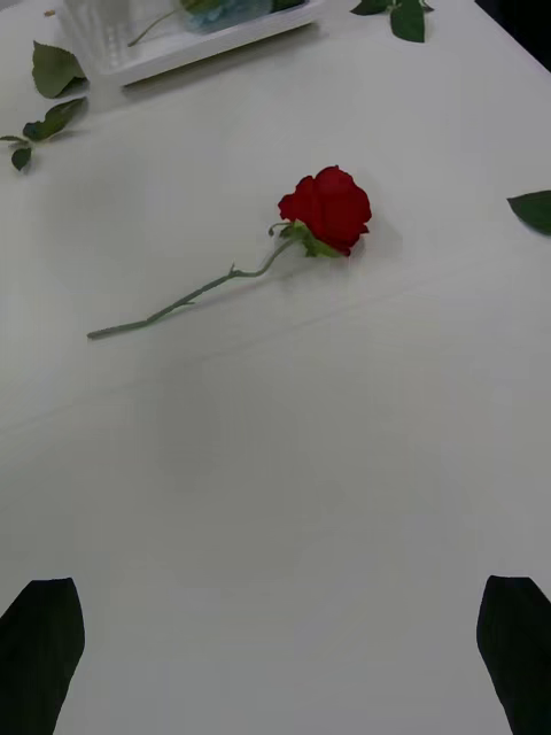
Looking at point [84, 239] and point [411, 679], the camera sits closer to point [411, 679].
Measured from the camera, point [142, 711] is 31.3 centimeters away.
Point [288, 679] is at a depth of 30.7 centimeters.
